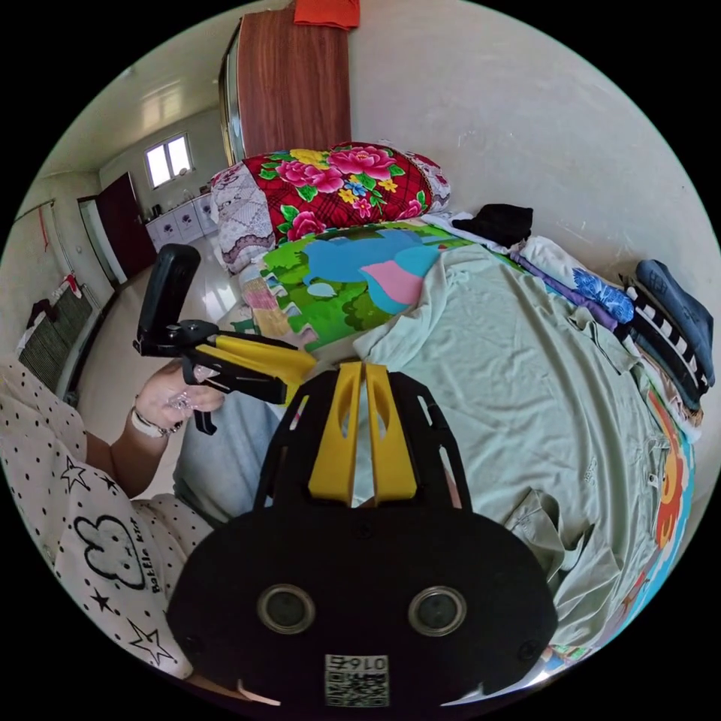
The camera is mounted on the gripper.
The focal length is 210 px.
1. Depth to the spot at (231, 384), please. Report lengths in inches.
The depth is 5.8 inches.
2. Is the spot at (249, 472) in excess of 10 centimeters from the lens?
yes
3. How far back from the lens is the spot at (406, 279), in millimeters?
I'd say 416 millimeters.
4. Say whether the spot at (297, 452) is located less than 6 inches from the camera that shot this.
yes
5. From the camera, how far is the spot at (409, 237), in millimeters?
Estimated at 593 millimeters.
